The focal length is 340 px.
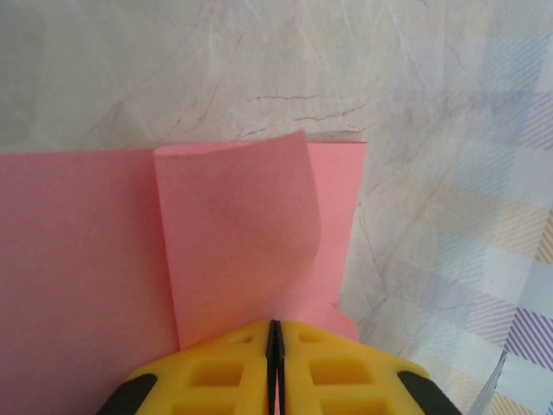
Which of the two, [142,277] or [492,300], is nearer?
[142,277]

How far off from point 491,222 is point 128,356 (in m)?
0.259

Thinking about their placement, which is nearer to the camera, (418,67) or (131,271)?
(131,271)

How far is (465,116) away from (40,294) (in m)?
0.168

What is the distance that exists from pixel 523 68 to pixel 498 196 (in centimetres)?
8.5

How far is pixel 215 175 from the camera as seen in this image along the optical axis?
65 millimetres

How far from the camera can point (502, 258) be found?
31.4cm

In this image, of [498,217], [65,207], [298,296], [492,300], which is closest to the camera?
[65,207]

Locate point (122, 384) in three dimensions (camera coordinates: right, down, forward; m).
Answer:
(-0.027, 0.031, 0.060)

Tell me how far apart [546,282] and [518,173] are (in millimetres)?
414

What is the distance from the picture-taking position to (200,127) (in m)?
0.062

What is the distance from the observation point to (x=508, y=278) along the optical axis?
378 millimetres

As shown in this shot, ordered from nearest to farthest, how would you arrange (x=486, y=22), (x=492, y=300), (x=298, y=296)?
(x=298, y=296) → (x=486, y=22) → (x=492, y=300)

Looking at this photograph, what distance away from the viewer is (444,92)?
5.13 inches

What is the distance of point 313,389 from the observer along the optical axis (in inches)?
2.28

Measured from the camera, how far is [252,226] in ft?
0.248

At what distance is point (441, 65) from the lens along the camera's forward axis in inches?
4.83

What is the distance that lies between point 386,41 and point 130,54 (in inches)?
2.91

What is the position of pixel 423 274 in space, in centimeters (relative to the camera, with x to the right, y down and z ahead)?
(7.7, 3.3, 17.1)

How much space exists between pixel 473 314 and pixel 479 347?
11.2 centimetres

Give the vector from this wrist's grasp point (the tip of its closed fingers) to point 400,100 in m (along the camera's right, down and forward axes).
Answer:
(0.041, -0.070, 0.016)

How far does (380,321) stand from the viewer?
0.148 metres

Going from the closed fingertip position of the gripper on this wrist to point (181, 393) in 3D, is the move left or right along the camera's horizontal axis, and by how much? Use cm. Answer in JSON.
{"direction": "left", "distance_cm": 1.6}

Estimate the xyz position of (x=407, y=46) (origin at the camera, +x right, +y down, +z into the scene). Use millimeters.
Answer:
(42, -50, 103)

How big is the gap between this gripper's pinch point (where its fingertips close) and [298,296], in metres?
0.013

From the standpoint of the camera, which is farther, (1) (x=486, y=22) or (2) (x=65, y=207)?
(1) (x=486, y=22)

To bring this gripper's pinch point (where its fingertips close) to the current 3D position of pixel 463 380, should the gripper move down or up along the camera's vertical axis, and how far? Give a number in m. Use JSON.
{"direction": "down", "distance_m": 0.145}
